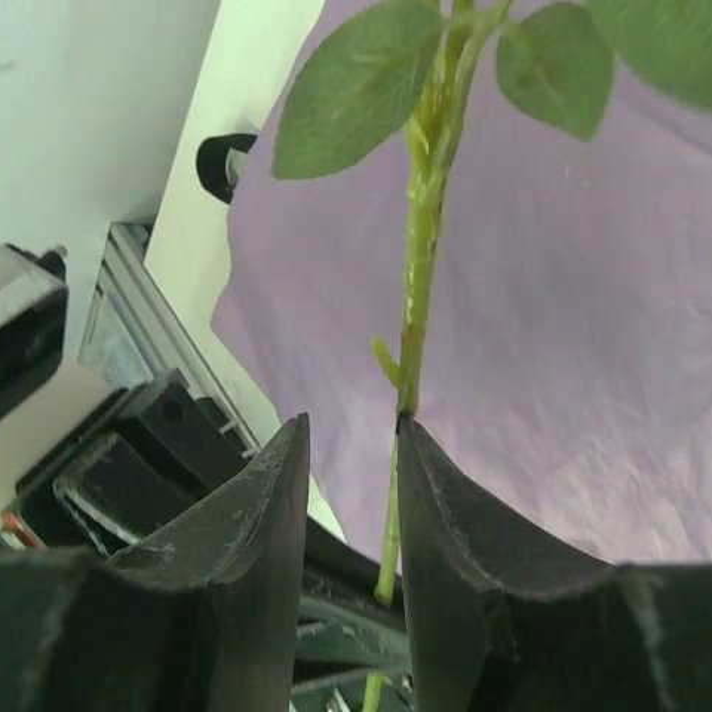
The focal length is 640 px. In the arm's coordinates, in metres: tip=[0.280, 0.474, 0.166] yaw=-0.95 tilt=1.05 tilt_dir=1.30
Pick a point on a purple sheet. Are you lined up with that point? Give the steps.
Purple sheet: at (706, 359)
Where the gripper would land if it went straight down: (635, 360)
Offset right in the image: about 0.026 m
Offset up in the image: about 0.004 m
Image right, in the arm's axes = (cos(yaw), sin(yaw)) = (cos(-0.95), sin(-0.95)) = (0.582, -0.813)
Image up, in the arm's axes = (-sin(yaw), cos(yaw)) = (0.813, 0.582)
Move = offset right * image right + offset up * image up = 0.026 * (0.582, -0.813) + 0.004 * (0.813, 0.582) = (0.018, -0.019) m
Goal = tip + move = (0.280, 0.474) + (0.018, -0.019) = (0.298, 0.455) m
Distance to move = sqrt(0.018^2 + (-0.019)^2) = 0.026 m
Lined up (within 0.02 m)? 0.026 >= 0.02, so no
